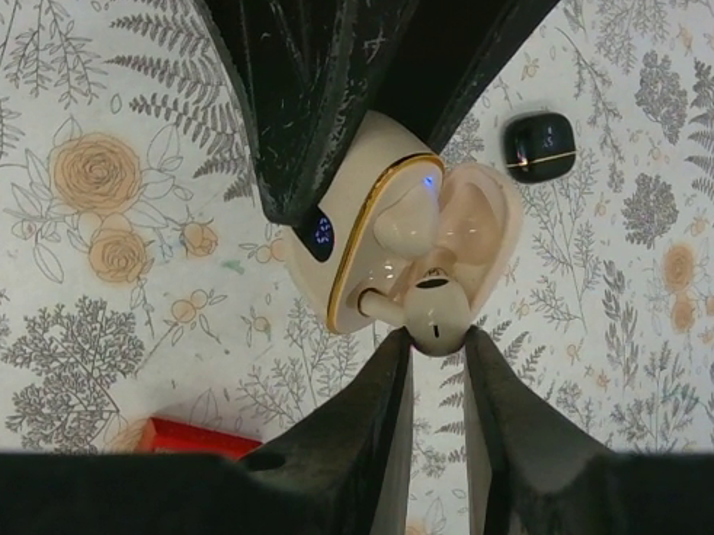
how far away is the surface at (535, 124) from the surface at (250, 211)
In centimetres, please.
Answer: 19.1 cm.
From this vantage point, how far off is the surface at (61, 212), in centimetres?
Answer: 32.2 cm.
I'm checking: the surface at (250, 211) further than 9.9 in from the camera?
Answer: Yes.
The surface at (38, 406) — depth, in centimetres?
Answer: 32.6 cm.
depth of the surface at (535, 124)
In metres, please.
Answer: 0.400 m.
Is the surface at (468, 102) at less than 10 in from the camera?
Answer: Yes.
